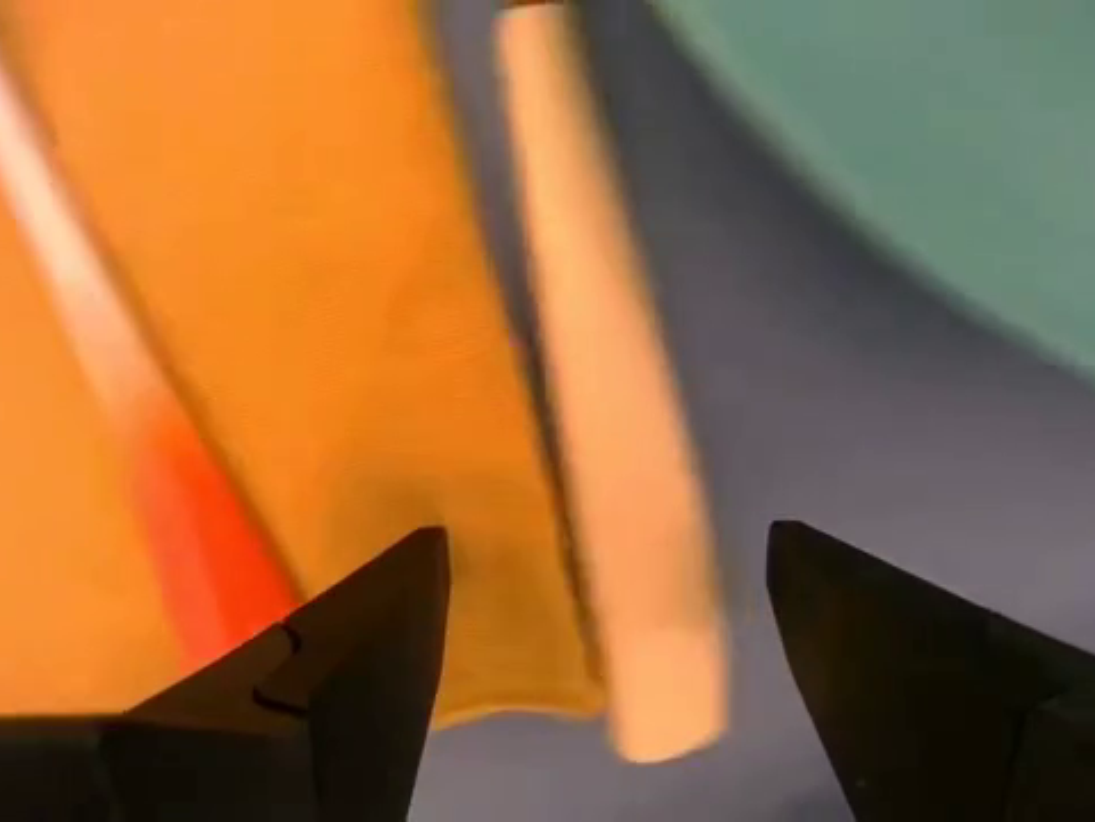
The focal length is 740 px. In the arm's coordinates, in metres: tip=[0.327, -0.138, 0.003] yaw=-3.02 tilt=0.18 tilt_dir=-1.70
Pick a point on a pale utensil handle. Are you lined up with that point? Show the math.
Pale utensil handle: pixel (601, 457)
Going straight down, the gripper lands at: (595, 533)
Offset right in the picture ≈ 0.001 m
Offset up in the picture ≈ 0.012 m
Picture right, in the arm's axes = (cos(yaw), sin(yaw)) = (cos(-3.02), sin(-3.02)) = (-0.993, -0.121)
Picture up, in the arm's axes = (-sin(yaw), cos(yaw)) = (0.121, -0.993)
Move = offset right * picture right + offset up * picture up = 0.001 * (-0.993, -0.121) + 0.012 * (0.121, -0.993) = (0.000, -0.012) m
Target = tip + move = (0.327, -0.138) + (0.000, -0.012) = (0.327, -0.150) m
Distance to move = sqrt(0.000^2 + (-0.012)^2) = 0.012 m
Lined up (within 0.02 m)? 0.012 < 0.02, so yes
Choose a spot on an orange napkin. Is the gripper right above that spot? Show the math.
Orange napkin: pixel (254, 297)
Going straight down, the gripper lands at: (595, 533)
Offset right in the picture ≈ -0.051 m
Offset up in the picture ≈ 0.036 m
Picture right, in the arm's axes = (cos(yaw), sin(yaw)) = (cos(-3.02), sin(-3.02)) = (-0.993, -0.121)
Picture up, in the arm's axes = (-sin(yaw), cos(yaw)) = (0.121, -0.993)
Move = offset right * picture right + offset up * picture up = -0.051 * (-0.993, -0.121) + 0.036 * (0.121, -0.993) = (0.055, -0.030) m
Target = tip + move = (0.327, -0.138) + (0.055, -0.030) = (0.382, -0.168) m
Distance to move = sqrt(0.055^2 + (-0.030)^2) = 0.063 m
Lined up (within 0.02 m)? 0.063 >= 0.02, so no
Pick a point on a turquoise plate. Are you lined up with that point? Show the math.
Turquoise plate: pixel (984, 158)
Going straight down, the gripper lands at: (595, 533)
Offset right in the picture ≈ 0.056 m
Offset up in the picture ≈ 0.057 m
Picture right, in the arm's axes = (cos(yaw), sin(yaw)) = (cos(-3.02), sin(-3.02)) = (-0.993, -0.121)
Picture up, in the arm's axes = (-sin(yaw), cos(yaw)) = (0.121, -0.993)
Move = offset right * picture right + offset up * picture up = 0.056 * (-0.993, -0.121) + 0.057 * (0.121, -0.993) = (-0.049, -0.063) m
Target = tip + move = (0.327, -0.138) + (-0.049, -0.063) = (0.278, -0.201) m
Distance to move = sqrt((-0.049)^2 + (-0.063)^2) = 0.080 m
Lined up (within 0.02 m)? 0.080 >= 0.02, so no
